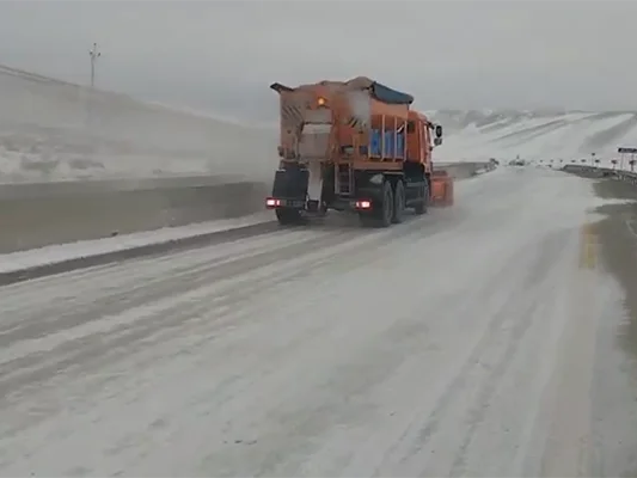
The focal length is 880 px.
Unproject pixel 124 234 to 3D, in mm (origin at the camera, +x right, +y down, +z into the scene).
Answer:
(-3749, -81, 17039)

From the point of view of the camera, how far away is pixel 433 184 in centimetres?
2794

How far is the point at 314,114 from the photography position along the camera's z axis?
20.8 metres

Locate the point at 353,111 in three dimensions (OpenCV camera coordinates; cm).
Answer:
(83, -303, 2083)

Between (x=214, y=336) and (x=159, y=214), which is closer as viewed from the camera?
(x=214, y=336)

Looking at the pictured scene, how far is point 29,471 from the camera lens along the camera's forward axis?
4.76 metres

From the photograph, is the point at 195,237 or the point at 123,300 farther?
the point at 195,237

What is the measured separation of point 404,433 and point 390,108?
1760 cm

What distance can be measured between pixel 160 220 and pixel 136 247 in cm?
361

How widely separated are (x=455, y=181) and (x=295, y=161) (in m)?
32.8

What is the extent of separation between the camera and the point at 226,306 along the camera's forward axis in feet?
31.3

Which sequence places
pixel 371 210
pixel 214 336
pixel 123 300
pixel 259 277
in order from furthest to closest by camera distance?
pixel 371 210 → pixel 259 277 → pixel 123 300 → pixel 214 336

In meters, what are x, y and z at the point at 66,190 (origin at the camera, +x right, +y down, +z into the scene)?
(-4.68, -0.90, 16.36)

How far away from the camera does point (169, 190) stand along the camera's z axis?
62.9 feet

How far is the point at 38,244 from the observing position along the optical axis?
1449cm

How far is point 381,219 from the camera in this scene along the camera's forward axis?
20.7 m

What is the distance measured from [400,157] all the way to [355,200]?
2913mm

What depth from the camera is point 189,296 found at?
10121 mm

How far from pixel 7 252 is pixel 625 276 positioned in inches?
365

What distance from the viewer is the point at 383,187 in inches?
821

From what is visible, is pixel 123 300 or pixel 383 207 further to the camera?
pixel 383 207

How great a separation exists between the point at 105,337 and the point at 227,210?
1409 cm

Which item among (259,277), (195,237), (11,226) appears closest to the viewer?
(259,277)
